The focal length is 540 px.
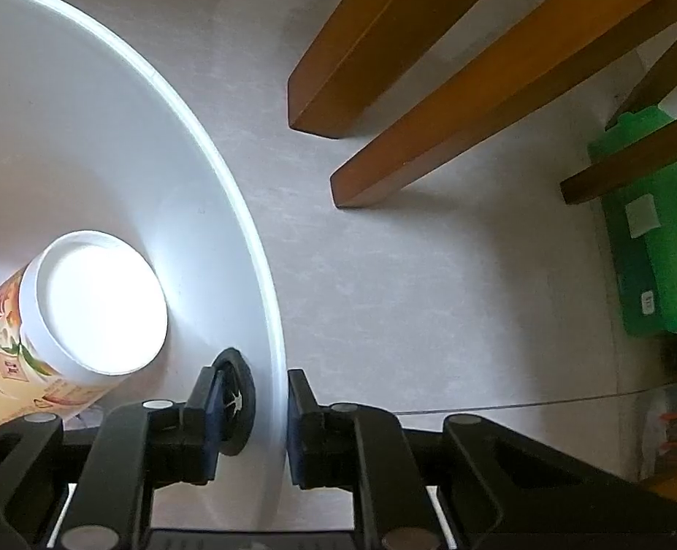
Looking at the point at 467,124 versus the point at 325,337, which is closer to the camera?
the point at 467,124

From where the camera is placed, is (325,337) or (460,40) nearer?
(325,337)

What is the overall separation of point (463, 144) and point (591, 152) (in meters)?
0.500

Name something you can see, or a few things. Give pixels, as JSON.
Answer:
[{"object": "cream printed cup", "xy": [38, 348]}, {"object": "round white plastic bin", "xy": [199, 136]}]

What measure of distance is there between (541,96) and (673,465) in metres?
0.570

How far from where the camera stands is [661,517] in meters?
0.060

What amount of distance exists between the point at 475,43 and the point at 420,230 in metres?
0.346

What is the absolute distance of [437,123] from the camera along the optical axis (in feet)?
1.187

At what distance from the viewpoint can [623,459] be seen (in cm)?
63.1

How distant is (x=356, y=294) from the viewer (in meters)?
0.479

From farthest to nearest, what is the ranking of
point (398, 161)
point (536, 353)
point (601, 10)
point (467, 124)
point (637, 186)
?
point (637, 186)
point (536, 353)
point (398, 161)
point (467, 124)
point (601, 10)

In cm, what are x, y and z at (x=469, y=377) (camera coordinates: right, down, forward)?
(13.3, 10.2, 52.3)

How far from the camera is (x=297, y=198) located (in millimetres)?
475

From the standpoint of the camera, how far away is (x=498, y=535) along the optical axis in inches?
2.34

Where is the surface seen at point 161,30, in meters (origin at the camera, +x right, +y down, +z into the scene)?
(-0.164, -0.235, 0.456)

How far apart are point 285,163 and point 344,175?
0.055 meters

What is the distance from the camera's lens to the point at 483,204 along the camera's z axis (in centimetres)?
59.4

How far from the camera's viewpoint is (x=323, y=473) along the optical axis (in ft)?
0.313
